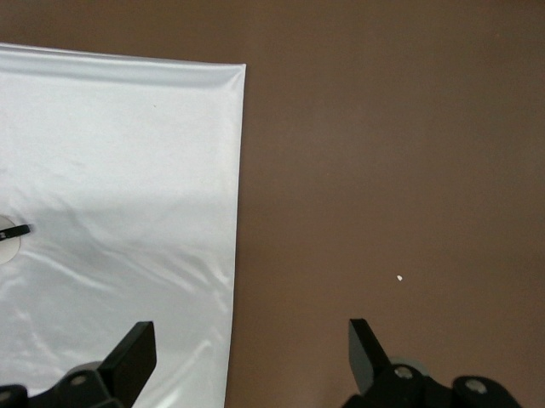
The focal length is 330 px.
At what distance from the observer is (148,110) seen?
555mm

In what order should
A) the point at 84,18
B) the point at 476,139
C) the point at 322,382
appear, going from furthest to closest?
1. the point at 322,382
2. the point at 476,139
3. the point at 84,18

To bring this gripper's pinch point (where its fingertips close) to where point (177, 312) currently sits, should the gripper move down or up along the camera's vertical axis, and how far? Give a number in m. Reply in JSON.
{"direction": "down", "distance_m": 0.134}

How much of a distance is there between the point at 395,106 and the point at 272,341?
47.7 centimetres

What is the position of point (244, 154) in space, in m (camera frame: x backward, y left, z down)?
(-0.572, 0.051, -0.089)

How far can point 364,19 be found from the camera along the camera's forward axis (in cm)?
55.6

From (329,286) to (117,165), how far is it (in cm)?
43.0

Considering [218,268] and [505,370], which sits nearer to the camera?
[218,268]

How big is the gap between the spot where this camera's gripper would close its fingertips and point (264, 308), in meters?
0.457

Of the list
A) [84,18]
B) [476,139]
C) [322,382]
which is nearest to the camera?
[84,18]

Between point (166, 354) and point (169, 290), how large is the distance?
0.400ft

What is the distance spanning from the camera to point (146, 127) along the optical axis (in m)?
0.558

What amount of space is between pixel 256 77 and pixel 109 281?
0.442m

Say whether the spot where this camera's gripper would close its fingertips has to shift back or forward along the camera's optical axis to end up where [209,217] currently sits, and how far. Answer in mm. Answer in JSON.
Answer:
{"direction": "forward", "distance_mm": 414}

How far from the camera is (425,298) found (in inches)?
24.04

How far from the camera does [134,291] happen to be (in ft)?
1.923

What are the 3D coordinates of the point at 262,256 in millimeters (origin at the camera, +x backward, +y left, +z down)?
(-591, 21, 91)

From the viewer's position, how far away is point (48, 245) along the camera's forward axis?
1.877ft

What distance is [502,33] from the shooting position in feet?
1.857

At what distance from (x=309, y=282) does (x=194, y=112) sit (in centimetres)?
36.1

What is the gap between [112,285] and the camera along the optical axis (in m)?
0.584

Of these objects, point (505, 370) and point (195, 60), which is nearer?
point (195, 60)

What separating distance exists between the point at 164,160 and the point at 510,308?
2.280ft

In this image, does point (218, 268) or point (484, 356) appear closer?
point (218, 268)

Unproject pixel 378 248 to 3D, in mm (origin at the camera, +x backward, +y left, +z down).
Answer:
(-597, -189, 79)

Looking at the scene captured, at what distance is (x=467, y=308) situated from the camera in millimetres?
616

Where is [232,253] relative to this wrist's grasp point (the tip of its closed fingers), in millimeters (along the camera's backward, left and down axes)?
(-421, 64, 26)
